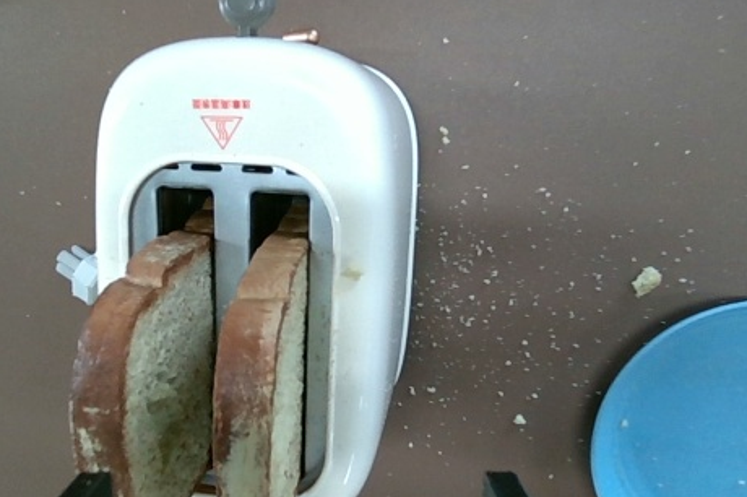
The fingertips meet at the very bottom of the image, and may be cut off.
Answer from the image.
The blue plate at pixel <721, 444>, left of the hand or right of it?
Going by the photo, right.
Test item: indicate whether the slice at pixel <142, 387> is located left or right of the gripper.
Left, no doubt.
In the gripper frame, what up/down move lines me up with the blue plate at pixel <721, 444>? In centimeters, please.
The gripper's vertical error to the blue plate at pixel <721, 444>, expressed in its own frame, is 8 centimeters down.
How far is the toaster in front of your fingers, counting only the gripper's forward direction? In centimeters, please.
Estimated 9 centimeters.
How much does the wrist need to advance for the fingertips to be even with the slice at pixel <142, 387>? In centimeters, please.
5 centimeters from the fingertips.
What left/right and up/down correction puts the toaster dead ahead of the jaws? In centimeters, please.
About 3 centimeters to the left and 10 centimeters up.
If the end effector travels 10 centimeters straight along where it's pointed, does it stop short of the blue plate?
Yes.
